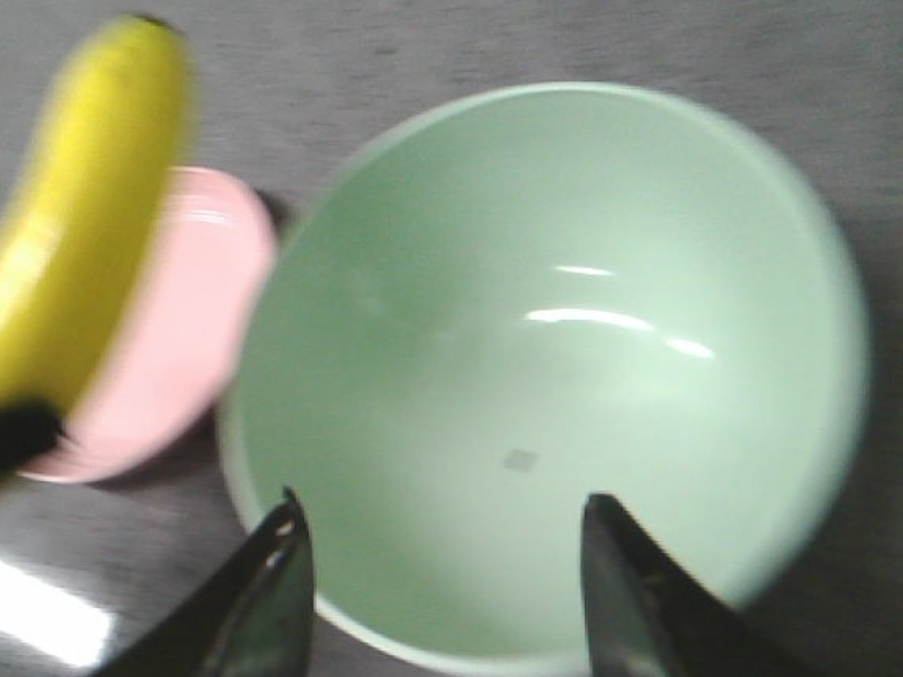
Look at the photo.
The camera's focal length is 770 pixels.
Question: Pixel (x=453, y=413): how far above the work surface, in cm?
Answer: Pixel (x=453, y=413) is 2.0 cm above the work surface.

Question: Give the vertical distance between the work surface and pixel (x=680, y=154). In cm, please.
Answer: Pixel (x=680, y=154) is 8.1 cm above the work surface.

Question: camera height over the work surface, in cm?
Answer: The lens's height over the work surface is 28.6 cm.

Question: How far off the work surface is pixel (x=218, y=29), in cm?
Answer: Measured up from the work surface, pixel (x=218, y=29) is at 0.0 cm.

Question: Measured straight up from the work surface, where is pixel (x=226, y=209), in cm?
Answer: Measured up from the work surface, pixel (x=226, y=209) is at 1.7 cm.

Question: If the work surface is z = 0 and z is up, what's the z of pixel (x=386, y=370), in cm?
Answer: Pixel (x=386, y=370) is 4.1 cm above the work surface.

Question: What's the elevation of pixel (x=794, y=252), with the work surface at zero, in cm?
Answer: Pixel (x=794, y=252) is 7.9 cm above the work surface.

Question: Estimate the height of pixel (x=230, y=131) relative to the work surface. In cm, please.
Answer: Measured up from the work surface, pixel (x=230, y=131) is at 0.0 cm.

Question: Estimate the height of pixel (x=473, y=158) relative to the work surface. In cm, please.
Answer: Pixel (x=473, y=158) is 8.1 cm above the work surface.

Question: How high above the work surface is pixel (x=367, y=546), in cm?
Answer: Pixel (x=367, y=546) is 5.6 cm above the work surface.

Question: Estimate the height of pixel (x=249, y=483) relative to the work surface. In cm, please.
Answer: Relative to the work surface, the height of pixel (x=249, y=483) is 9.1 cm.

